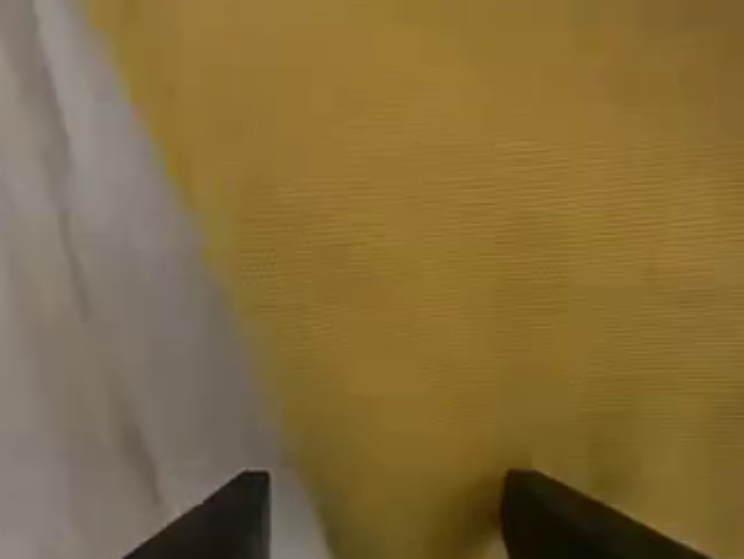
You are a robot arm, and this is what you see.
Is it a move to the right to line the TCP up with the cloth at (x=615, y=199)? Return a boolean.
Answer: True
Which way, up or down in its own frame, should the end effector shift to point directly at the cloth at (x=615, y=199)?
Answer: Up
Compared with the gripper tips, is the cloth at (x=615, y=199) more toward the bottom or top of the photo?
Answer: Top
